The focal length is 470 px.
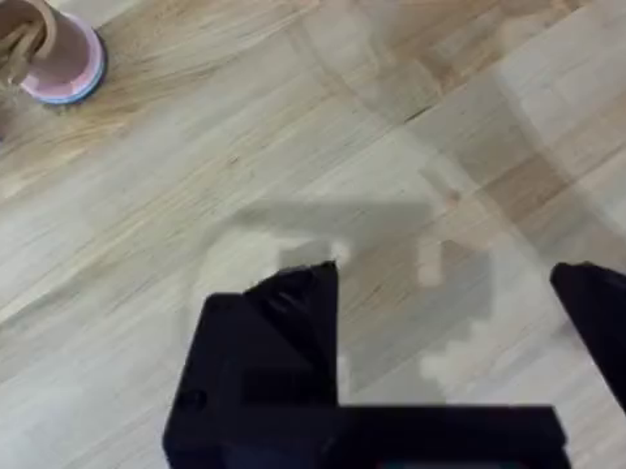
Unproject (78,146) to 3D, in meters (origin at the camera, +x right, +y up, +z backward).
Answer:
(-0.213, 0.080, -0.446)

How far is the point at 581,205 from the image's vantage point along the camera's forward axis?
0.433 metres

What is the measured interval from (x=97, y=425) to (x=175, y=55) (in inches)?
13.47

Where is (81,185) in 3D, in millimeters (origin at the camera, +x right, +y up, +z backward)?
(-210, 44, -444)

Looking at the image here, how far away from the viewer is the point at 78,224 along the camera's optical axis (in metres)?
0.441

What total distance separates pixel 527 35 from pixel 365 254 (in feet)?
0.856

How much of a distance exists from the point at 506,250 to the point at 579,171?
0.103 metres

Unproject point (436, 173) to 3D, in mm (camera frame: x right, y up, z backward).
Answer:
(115, 57, -438)

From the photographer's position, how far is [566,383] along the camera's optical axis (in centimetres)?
42.3

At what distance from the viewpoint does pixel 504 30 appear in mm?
446

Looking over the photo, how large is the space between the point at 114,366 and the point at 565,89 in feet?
1.606

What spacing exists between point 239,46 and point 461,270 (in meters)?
0.294

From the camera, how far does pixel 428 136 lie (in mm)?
441

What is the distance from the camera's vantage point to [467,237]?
17.07 inches

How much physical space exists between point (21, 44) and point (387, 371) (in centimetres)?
39.6

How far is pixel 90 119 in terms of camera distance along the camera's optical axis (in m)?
0.448

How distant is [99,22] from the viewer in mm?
454

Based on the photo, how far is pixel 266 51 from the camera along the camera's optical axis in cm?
44.9
